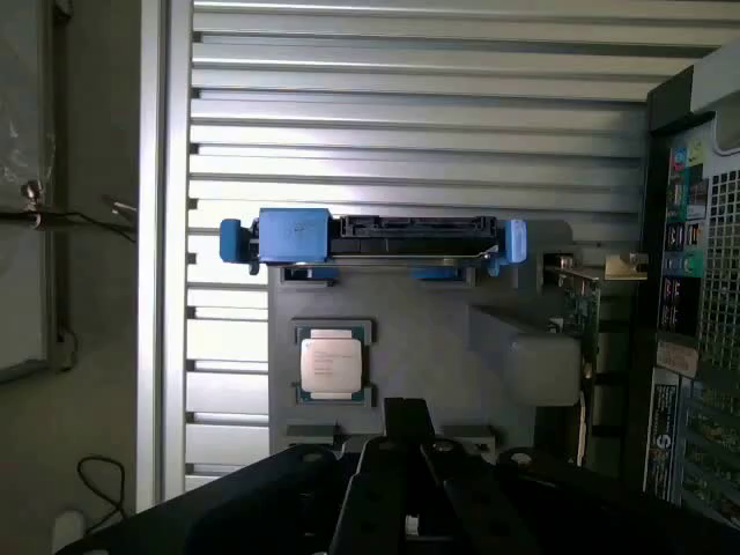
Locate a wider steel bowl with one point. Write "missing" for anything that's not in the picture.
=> missing
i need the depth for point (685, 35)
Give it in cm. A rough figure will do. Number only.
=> 32
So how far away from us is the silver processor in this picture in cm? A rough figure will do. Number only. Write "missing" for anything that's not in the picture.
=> 31
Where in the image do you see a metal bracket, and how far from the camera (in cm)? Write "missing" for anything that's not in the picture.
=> (626, 267), 20 centimetres
